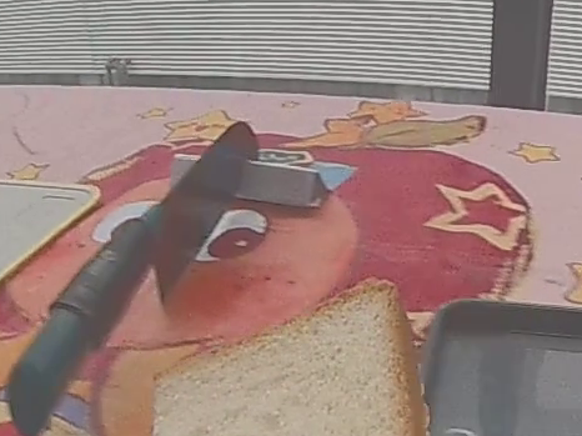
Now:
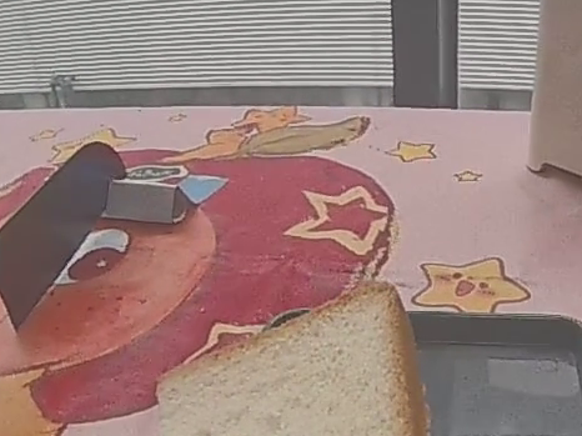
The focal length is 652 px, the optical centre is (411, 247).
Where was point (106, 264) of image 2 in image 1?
[246, 244]
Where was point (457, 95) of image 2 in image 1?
[547, 100]
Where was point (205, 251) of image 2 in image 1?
[348, 237]
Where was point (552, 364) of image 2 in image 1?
out of view
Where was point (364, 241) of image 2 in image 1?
[506, 237]
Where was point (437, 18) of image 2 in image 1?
[536, 21]
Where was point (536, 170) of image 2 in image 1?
out of view
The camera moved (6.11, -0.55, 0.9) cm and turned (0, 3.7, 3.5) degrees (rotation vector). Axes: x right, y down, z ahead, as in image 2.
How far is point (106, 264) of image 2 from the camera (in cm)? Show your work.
In image 1: (246, 244)
Lens distortion: too large to triangulate
Depth by eye ≈ 38.3 cm
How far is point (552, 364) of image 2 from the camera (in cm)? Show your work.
In image 1: out of view, so can't triangulate
Depth by eye ≈ 29.3 cm
